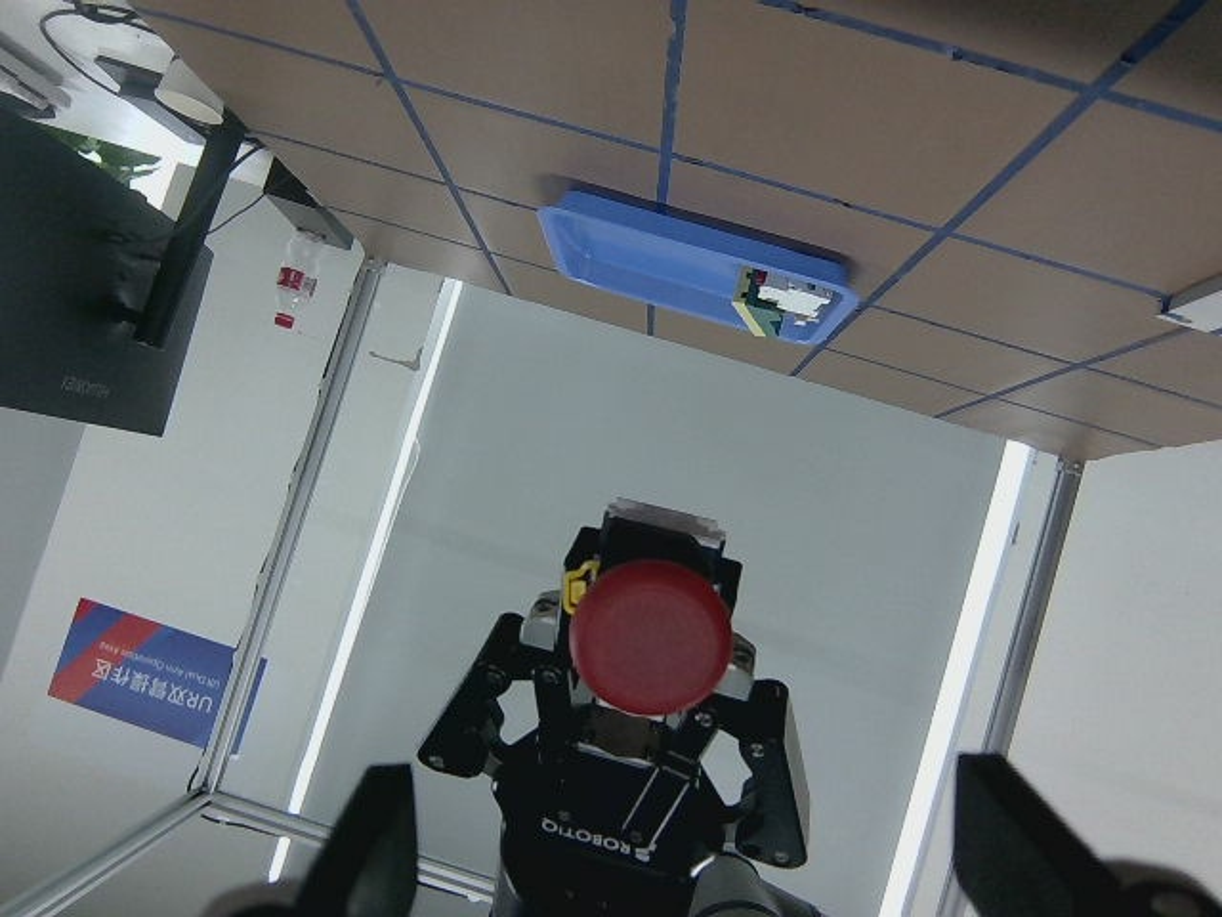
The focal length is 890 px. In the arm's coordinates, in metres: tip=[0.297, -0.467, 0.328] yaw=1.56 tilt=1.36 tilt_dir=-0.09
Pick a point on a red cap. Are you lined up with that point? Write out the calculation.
Red cap: at (650, 637)
Where the gripper would land if lowered straight down: above the image
Error right in the image ≈ -0.009 m
Error up in the image ≈ -0.053 m
Image right, in the arm's axes = (cos(yaw), sin(yaw)) = (cos(1.56), sin(1.56)) = (0.011, 1.000)
Image up, in the arm's axes = (-sin(yaw), cos(yaw)) = (-1.000, 0.011)
Move = error right × image right + error up × image up = -0.009 × (0.011, 1.000) + (-0.053) × (-1.000, 0.011) = (0.053, -0.010) m
Goal = tip + move = (0.297, -0.467) + (0.053, -0.010) = (0.350, -0.477) m
Distance to move = √(0.053² + (-0.010)²) = 0.054 m
Lined up (within 0.02 m)? 0.054 ≥ 0.02, so no
